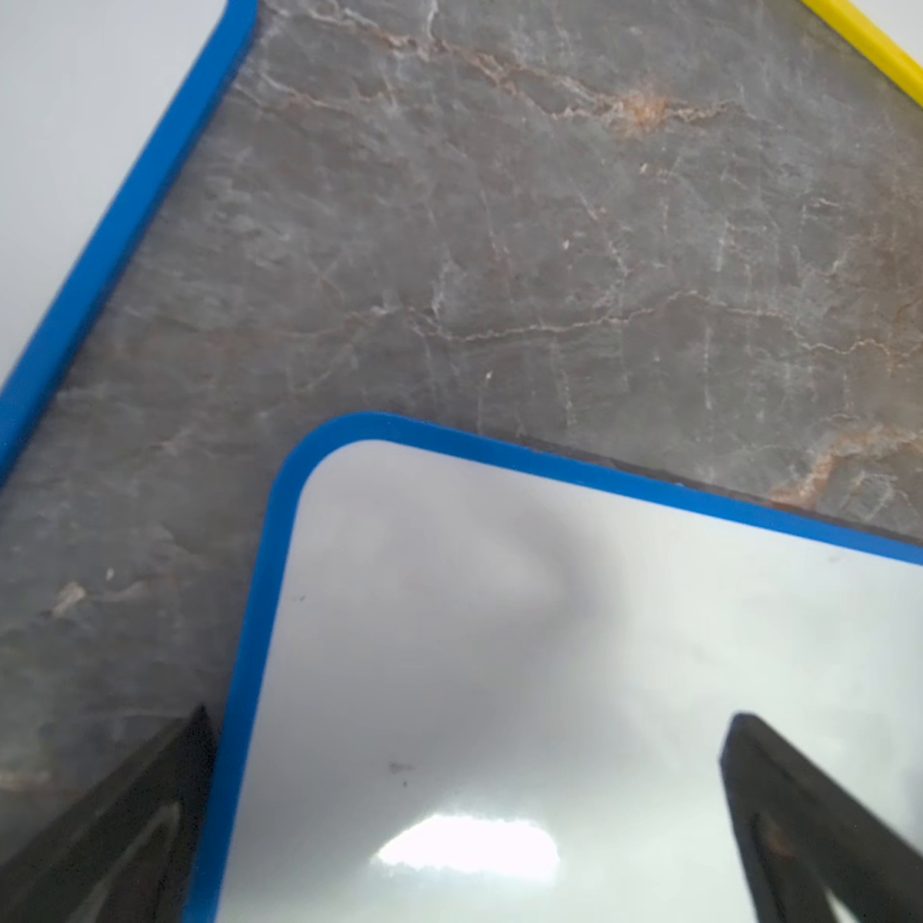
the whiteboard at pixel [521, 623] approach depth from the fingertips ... 1.1 inches
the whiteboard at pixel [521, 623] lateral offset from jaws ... right: 0.6 inches
